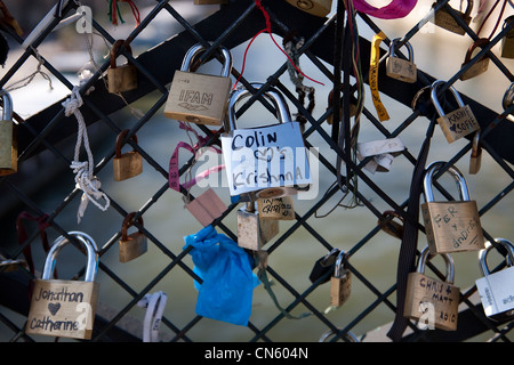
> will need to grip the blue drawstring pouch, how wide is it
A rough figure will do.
46mm
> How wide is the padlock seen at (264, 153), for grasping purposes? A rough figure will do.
55mm
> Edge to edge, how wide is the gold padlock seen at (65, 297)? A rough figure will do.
45mm
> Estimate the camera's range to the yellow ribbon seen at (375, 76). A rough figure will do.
706mm
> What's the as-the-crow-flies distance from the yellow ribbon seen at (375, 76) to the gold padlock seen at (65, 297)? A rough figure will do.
273mm
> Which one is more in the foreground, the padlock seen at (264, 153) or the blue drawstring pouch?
The padlock
